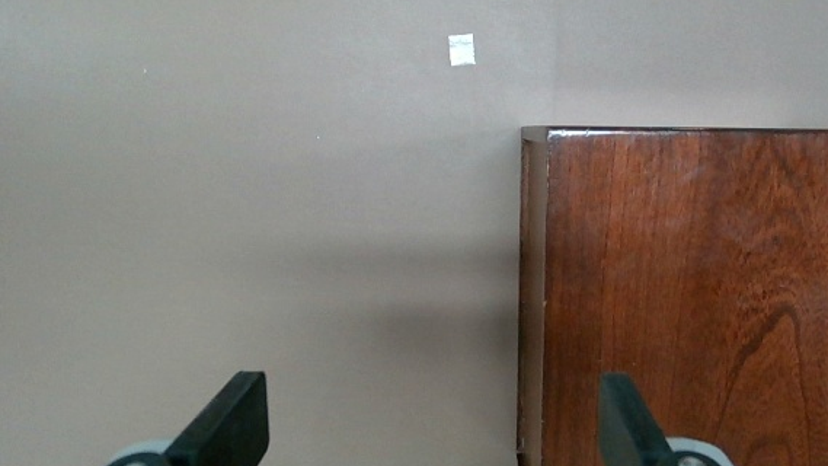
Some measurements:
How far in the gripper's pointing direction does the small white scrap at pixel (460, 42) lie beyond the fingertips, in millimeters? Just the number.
404
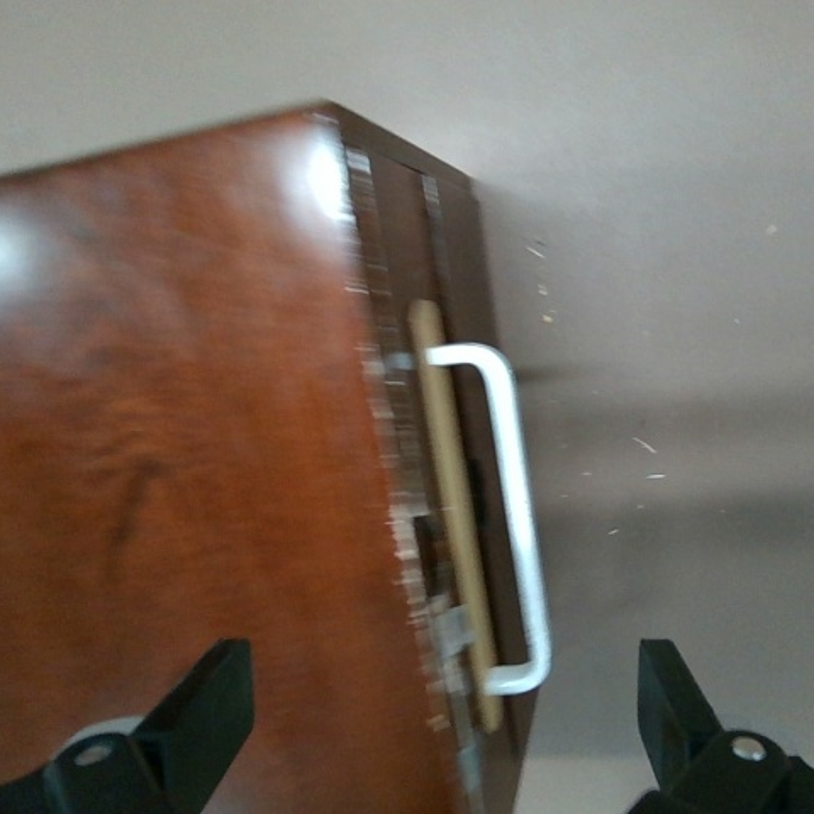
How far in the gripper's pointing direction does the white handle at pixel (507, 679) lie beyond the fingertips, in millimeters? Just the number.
137
